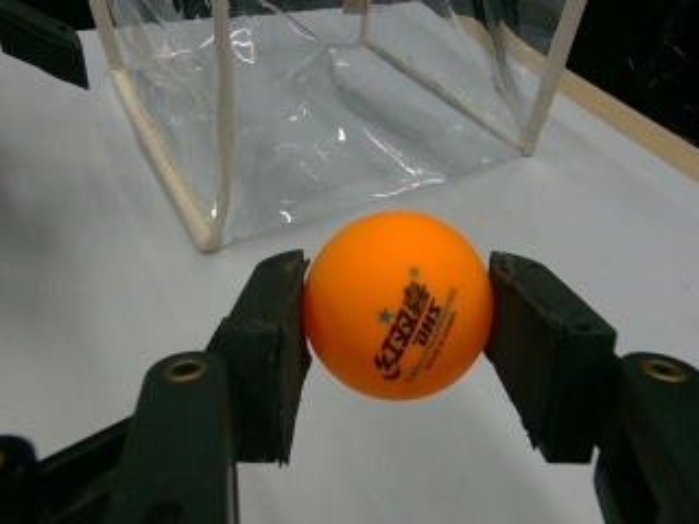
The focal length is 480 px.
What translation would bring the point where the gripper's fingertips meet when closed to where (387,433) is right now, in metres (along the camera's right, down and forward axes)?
(0.005, 0.064, 0.082)

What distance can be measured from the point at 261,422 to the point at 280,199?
8.88 inches

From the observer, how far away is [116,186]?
10.82 inches

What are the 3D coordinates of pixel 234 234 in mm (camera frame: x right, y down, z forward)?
(-62, -15, 258)

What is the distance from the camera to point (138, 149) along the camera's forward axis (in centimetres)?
29.9

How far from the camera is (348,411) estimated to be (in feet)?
0.65

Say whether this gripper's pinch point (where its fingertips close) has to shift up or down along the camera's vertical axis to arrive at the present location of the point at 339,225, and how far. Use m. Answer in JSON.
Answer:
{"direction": "up", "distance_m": 0.027}

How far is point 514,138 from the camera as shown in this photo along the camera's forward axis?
353mm

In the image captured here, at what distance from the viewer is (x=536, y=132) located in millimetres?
332

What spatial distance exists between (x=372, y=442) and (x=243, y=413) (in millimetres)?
137

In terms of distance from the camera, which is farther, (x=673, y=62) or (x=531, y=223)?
(x=673, y=62)

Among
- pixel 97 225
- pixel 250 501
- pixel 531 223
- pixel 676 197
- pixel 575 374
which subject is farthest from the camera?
pixel 676 197

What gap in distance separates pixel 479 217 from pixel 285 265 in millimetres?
228

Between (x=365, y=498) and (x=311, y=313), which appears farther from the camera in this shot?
(x=365, y=498)

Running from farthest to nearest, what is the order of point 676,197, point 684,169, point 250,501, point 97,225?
point 684,169 > point 676,197 > point 97,225 > point 250,501

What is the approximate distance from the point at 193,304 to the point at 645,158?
13.76 inches

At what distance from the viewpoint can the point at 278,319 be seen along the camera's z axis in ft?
0.22

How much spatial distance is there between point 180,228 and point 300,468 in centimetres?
14.4

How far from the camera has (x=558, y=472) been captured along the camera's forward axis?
0.624 ft

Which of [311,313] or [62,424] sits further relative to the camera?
[62,424]

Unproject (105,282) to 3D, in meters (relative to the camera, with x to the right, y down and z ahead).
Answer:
(-0.116, 0.010, 0.228)

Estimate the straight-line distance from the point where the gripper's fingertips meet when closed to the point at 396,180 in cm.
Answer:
20.5

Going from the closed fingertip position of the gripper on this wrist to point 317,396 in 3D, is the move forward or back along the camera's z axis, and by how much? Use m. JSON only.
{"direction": "forward", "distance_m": 0.089}

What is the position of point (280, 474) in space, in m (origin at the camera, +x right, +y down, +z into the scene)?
(-0.026, 0.080, 0.179)

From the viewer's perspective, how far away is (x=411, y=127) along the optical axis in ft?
1.16

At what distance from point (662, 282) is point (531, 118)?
13.5cm

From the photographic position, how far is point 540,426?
0.229ft
